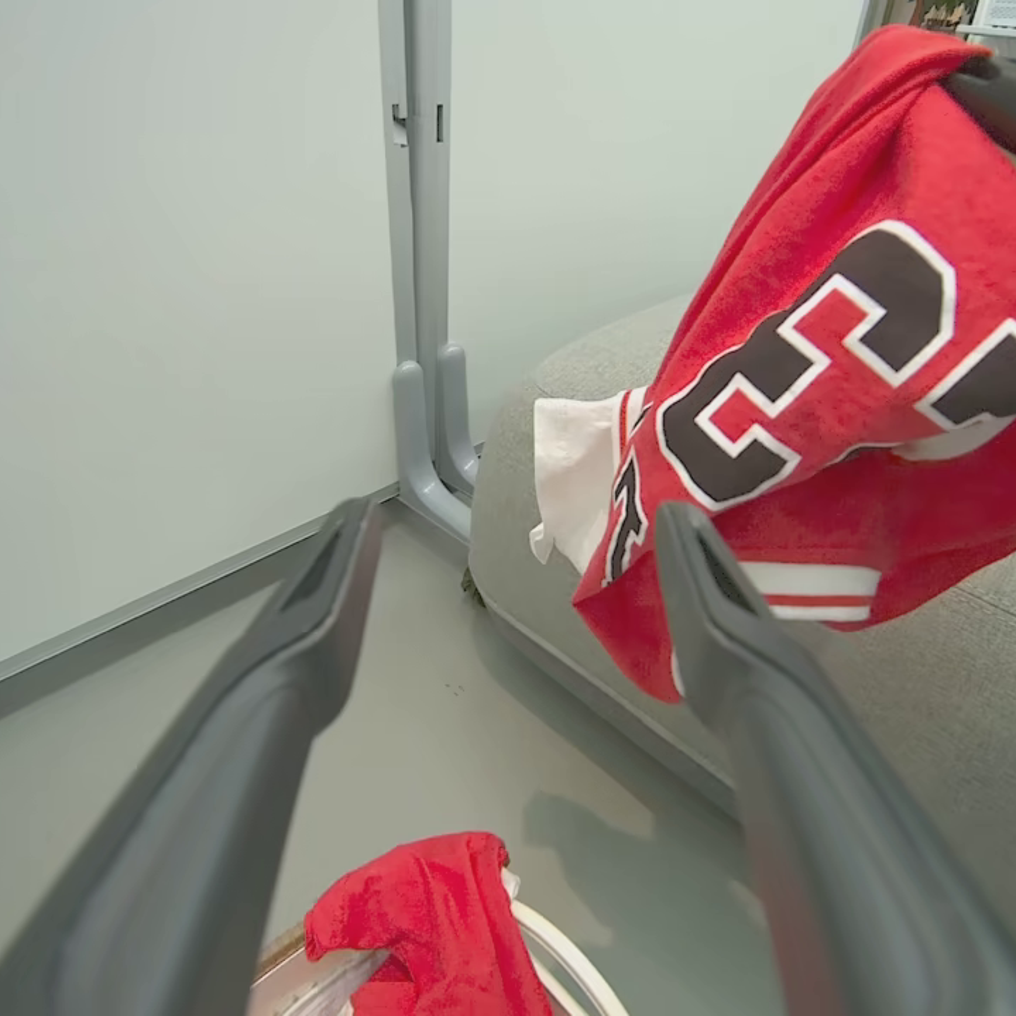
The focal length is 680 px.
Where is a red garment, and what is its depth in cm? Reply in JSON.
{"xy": [909, 312], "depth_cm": 16.8}
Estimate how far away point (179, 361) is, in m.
0.628
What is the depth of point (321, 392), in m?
0.752
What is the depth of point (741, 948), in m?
0.522
